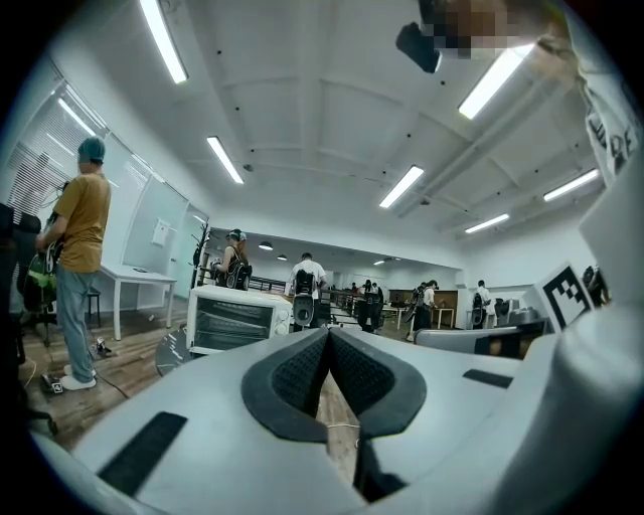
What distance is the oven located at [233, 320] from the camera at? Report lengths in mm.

714 millimeters

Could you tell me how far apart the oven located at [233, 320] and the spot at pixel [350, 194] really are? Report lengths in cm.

399.7 centimeters

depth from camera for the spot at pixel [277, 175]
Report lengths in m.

3.506 meters

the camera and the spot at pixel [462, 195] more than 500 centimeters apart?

No

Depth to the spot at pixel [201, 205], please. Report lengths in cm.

312.9 centimeters

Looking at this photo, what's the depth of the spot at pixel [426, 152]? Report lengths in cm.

227.9 centimeters

